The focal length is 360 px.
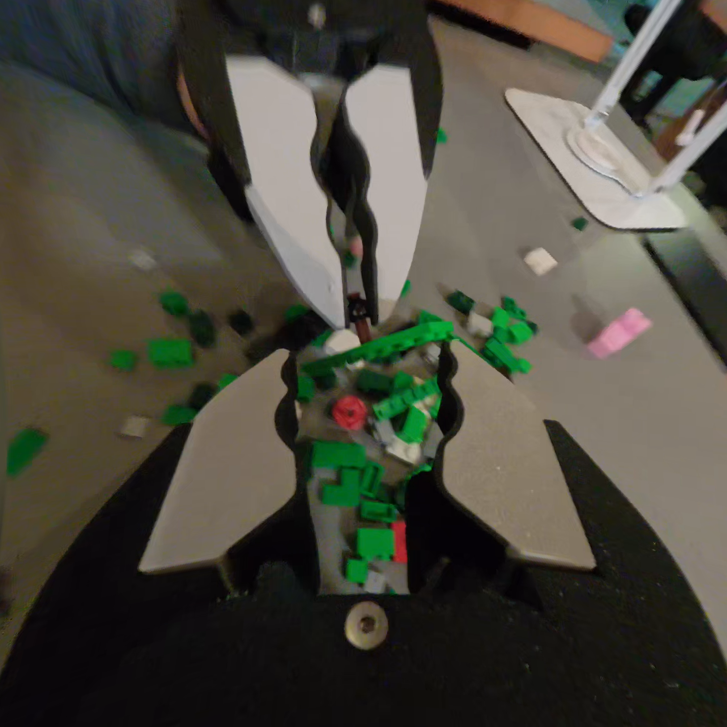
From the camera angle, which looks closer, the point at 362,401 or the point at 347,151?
the point at 347,151

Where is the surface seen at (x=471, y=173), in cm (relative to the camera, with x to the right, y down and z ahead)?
(10.0, -17.3, 33.5)

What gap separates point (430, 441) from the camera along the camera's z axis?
18.5cm

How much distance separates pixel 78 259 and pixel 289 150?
0.130 m

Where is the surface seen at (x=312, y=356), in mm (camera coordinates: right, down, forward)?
(-27, -3, 195)

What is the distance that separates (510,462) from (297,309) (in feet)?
0.485

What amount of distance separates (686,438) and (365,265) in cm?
26.6

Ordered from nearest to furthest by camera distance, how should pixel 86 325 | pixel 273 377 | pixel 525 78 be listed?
pixel 273 377
pixel 86 325
pixel 525 78

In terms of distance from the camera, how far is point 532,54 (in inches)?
21.54

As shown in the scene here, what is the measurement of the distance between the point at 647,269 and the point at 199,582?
0.435 meters

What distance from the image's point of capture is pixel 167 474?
0.253 feet

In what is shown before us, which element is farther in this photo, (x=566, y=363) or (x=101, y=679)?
(x=566, y=363)

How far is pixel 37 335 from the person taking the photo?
16.1cm

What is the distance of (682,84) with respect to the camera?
273.1cm

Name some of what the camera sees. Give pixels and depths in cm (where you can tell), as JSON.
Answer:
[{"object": "white monitor stand", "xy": [604, 165], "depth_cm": 40.6}, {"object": "grey table", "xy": [548, 412]}]

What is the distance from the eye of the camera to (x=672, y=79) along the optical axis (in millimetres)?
1728

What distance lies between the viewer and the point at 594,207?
36.8cm

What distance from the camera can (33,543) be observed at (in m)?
0.127
